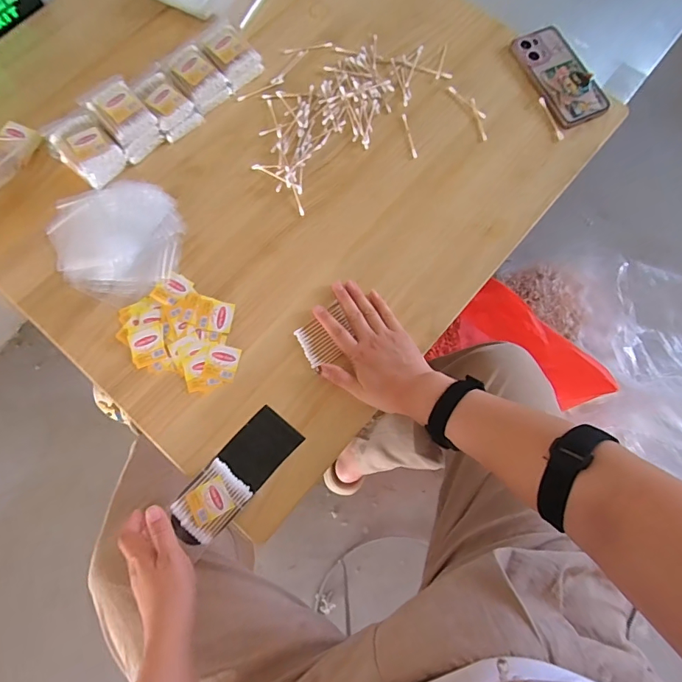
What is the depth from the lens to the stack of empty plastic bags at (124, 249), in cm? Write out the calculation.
Edge pixels: (46, 233), (184, 233)
Real size across the view ≈ 17.8 cm
Apparent size = 184 - 46 = 138 px
Focal length ≈ 430 px
Depth = focal length * real size / apparent size = 430 * 17.8 / 138 = 55.5 cm
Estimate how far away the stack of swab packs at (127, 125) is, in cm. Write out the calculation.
Edge pixels: (97, 86), (152, 152)
Real size across the view ≈ 11.3 cm
Apparent size = sqrt((152 - 97)^2 + (152 - 86)^2) = 86 px
Depth = focal length * real size / apparent size = 430 * 11.3 / 86 = 56.5 cm
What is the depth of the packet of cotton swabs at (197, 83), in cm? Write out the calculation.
Edge pixels: (175, 52), (220, 104)
Real size across the view ≈ 9.6 cm
Apparent size = sqrt((220 - 175)^2 + (104 - 52)^2) = 69 px
Depth = focal length * real size / apparent size = 430 * 9.6 / 69 = 59.8 cm
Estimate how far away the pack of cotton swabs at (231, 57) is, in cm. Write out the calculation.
Edge pixels: (212, 27), (253, 81)
Real size across the view ≈ 9.6 cm
Apparent size = sqrt((253 - 212)^2 + (81 - 27)^2) = 68 px
Depth = focal length * real size / apparent size = 430 * 9.6 / 68 = 60.7 cm
